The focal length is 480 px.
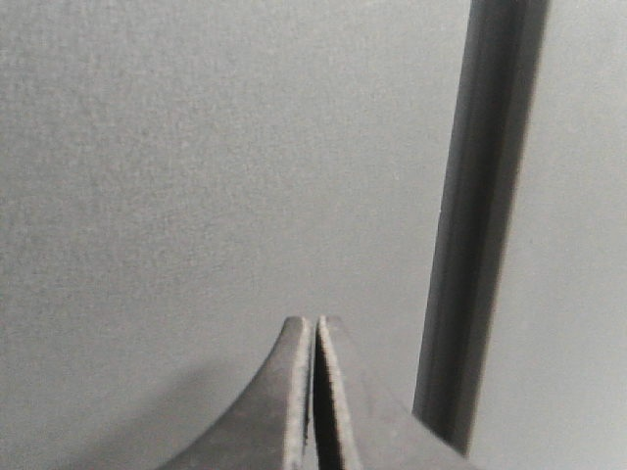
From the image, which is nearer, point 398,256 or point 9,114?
point 9,114

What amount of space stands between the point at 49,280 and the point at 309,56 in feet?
0.33

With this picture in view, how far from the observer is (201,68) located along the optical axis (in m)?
0.14

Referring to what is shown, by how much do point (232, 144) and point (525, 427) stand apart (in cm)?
26.5

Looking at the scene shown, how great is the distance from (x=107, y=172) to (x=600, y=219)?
10.04 inches

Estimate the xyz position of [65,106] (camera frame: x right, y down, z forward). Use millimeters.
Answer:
(-60, -26, 117)

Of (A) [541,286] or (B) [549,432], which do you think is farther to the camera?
(B) [549,432]

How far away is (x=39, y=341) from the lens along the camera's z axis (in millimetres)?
126

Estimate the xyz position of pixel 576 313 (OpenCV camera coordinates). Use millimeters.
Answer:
(155, 58, 288)

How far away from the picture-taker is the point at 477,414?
0.879 ft

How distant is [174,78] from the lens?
5.20 inches

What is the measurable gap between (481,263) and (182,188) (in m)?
0.16

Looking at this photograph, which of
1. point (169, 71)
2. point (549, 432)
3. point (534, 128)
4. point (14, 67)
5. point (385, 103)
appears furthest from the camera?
point (549, 432)

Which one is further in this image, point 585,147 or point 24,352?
point 585,147

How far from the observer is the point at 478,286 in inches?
9.69

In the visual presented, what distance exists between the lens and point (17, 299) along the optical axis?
120 mm

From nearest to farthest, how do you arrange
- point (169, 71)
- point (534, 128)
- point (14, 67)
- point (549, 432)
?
1. point (14, 67)
2. point (169, 71)
3. point (534, 128)
4. point (549, 432)

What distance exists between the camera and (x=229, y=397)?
172mm

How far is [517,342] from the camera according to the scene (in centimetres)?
26.4

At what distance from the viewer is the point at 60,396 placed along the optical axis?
134 millimetres

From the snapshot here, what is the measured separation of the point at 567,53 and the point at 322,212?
0.449 feet

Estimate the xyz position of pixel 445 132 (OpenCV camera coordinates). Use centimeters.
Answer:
(5.8, -3.6, 21.3)

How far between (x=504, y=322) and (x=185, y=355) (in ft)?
0.56
